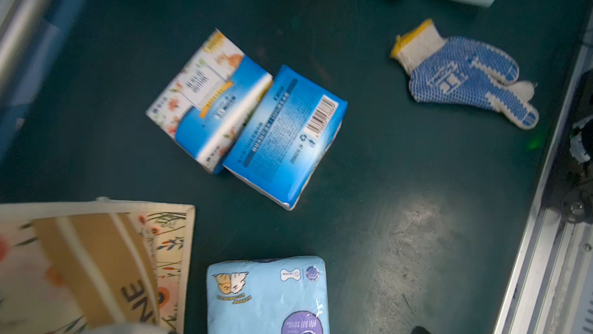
<question>What lateral offset do the fingertips have to make up to be aligned with the pale blue tissue pack at (269, 308) in inches?</question>
<answer>1.1 inches left.</answer>
<question>How much approach distance remains between the fingertips and the pale blue tissue pack at (269, 308) in inches?</question>
<answer>About 4.4 inches.</answer>
